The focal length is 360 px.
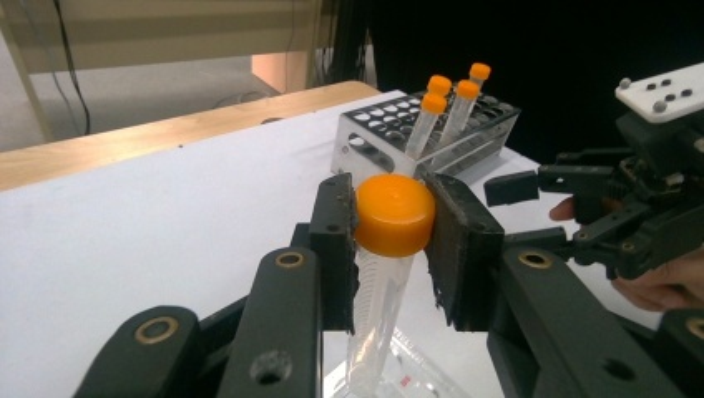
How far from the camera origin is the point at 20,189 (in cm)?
32.2

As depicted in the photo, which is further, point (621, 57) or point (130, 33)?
point (130, 33)

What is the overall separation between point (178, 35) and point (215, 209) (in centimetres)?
135.9

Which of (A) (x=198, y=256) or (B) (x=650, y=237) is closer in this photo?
(B) (x=650, y=237)

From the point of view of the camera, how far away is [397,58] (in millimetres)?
1441

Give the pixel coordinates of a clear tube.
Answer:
[377,305]

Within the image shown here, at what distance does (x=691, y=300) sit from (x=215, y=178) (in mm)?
408

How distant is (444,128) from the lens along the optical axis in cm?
39.1

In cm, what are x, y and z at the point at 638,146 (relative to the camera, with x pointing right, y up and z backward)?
(16.9, 3.1, -21.1)

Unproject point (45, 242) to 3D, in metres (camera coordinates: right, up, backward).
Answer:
(-0.242, -0.035, -0.283)

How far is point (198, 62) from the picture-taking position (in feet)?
7.65

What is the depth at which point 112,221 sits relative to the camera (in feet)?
1.02

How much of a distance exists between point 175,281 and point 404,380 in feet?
0.63

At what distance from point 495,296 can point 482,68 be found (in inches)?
15.31

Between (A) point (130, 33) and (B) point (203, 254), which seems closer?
(B) point (203, 254)

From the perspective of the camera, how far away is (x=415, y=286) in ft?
1.02

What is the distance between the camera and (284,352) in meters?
0.05

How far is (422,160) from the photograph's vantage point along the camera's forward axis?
0.34m
